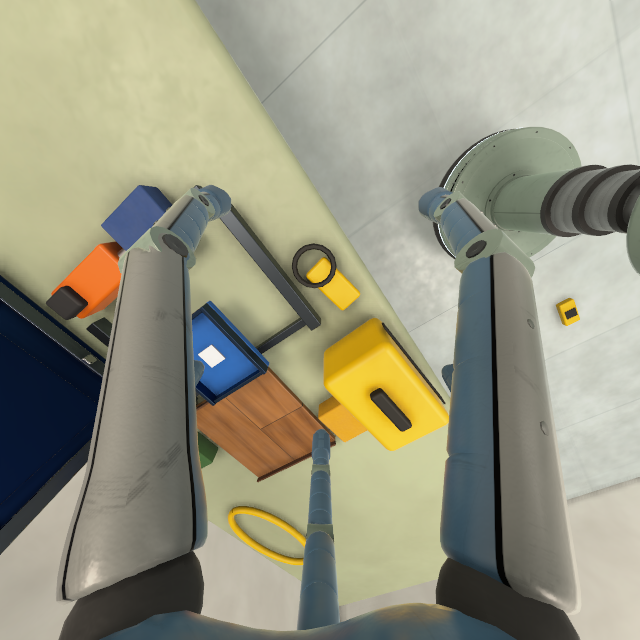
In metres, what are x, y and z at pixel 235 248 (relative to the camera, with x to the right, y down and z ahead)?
(-0.152, -0.129, 0.444)

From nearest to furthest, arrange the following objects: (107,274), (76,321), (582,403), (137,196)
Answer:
1. (137,196)
2. (107,274)
3. (76,321)
4. (582,403)

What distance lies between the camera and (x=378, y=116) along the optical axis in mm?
952

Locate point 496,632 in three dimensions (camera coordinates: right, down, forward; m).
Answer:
(0.017, 0.031, 0.024)

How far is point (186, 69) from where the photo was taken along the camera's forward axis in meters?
0.345

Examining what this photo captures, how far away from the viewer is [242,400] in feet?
1.872

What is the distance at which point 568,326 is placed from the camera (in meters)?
1.302

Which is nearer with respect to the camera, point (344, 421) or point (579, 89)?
point (344, 421)

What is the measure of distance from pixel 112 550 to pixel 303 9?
1349mm

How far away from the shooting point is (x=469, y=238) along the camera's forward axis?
0.242 feet

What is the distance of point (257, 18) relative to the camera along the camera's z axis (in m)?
0.847

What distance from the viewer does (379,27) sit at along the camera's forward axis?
33.51 inches

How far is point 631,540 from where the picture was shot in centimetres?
159.9

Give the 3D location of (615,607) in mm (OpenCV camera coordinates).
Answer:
(1749, 1702, 1460)

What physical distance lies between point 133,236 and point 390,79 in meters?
1.066

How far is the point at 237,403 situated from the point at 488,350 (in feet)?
1.981

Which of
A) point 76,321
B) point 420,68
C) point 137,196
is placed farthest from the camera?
point 420,68

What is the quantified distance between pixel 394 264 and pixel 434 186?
1.161 ft

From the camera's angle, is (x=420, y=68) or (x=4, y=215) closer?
(x=4, y=215)

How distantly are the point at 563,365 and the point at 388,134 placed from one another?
5.087ft

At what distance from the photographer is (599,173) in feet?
1.754

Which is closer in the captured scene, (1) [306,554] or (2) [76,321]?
(1) [306,554]

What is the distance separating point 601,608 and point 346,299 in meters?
2.626
